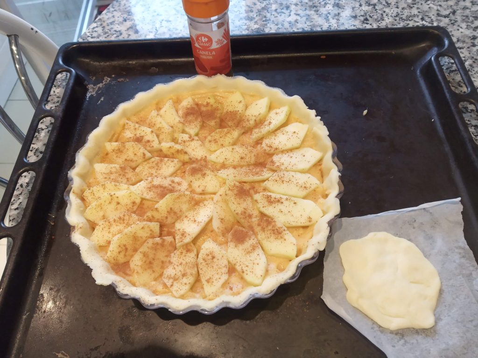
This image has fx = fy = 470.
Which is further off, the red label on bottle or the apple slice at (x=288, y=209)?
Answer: red label on bottle
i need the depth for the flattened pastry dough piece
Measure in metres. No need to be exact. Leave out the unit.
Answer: 0.44
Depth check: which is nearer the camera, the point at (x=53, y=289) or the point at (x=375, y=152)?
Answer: point at (x=53, y=289)
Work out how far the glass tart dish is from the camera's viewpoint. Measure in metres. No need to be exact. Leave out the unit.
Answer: 0.49
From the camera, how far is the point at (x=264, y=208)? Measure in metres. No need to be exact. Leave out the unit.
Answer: 0.47
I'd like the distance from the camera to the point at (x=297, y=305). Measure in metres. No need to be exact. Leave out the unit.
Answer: 0.45
